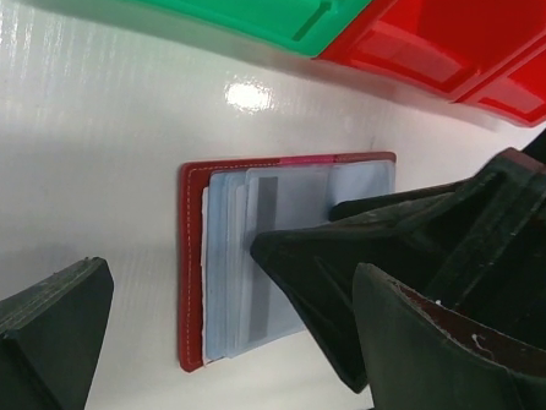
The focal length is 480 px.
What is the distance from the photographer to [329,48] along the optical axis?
0.703ft

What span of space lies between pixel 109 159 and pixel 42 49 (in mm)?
48

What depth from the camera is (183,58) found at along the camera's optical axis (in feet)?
0.683

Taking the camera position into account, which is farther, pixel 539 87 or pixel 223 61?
pixel 539 87

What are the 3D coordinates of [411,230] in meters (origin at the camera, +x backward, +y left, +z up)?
(-0.168, -0.048, -0.009)

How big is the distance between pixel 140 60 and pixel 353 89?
5.25 inches

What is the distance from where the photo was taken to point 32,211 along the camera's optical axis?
0.178 m

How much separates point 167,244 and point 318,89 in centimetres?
11.8

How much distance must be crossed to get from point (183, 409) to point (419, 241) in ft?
0.509

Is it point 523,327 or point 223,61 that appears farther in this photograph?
point 223,61

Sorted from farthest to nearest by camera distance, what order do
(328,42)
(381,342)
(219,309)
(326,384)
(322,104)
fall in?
(326,384)
(322,104)
(219,309)
(328,42)
(381,342)

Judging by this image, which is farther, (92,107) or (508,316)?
(92,107)

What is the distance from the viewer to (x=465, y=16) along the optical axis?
0.282 meters

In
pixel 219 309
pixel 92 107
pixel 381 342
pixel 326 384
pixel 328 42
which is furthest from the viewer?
pixel 326 384

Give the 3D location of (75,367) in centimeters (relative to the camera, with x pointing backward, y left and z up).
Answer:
(-11.5, 4.9, -4.0)

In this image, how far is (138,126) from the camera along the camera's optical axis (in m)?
0.200

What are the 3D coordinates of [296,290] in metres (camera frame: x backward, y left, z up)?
(-0.212, -0.010, -0.038)

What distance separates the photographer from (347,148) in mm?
288

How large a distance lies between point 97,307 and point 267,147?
13.8 centimetres

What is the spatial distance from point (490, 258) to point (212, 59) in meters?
0.143

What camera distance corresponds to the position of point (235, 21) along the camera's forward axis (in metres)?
0.183

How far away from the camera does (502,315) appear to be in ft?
0.542

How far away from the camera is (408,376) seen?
0.097 metres
